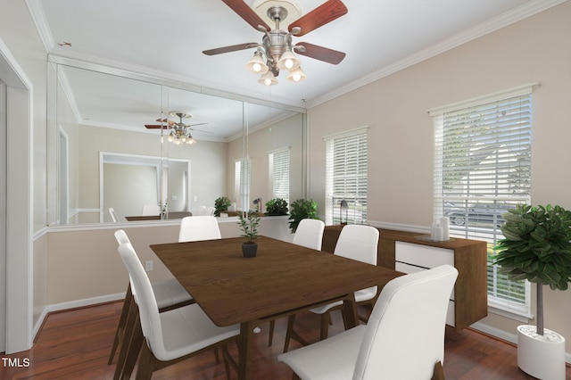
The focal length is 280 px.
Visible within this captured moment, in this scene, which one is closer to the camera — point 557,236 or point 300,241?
point 557,236

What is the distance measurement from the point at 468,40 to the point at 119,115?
389 cm

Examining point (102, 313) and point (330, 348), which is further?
point (102, 313)

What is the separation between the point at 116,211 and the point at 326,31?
10.1ft

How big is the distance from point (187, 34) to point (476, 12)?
2.60m

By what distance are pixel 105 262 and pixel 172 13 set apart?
8.90 ft

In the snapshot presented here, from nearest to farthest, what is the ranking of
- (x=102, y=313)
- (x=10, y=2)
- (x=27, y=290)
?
(x=10, y=2), (x=27, y=290), (x=102, y=313)

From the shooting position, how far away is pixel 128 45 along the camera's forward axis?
115 inches

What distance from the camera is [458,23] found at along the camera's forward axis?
2.55 meters

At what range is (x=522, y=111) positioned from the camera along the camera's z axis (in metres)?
2.38

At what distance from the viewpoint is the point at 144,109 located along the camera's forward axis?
3.55m

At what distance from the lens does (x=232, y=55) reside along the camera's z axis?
3.13 metres

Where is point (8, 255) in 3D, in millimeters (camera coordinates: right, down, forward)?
(-2100, 497, 2125)

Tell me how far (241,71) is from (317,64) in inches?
37.8

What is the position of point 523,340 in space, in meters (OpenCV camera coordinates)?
(1.69, 1.07, 2.00)

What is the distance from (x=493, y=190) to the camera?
2547mm

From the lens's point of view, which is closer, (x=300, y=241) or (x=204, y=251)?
(x=204, y=251)

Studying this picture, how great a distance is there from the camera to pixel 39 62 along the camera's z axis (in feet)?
8.61

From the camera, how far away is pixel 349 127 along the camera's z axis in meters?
4.03

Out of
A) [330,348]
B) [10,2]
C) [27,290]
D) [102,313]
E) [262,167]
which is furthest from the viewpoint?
[262,167]

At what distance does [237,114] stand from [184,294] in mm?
2992

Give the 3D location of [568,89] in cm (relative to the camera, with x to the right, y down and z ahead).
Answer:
(214, -76, 212)

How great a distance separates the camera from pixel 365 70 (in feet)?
11.6
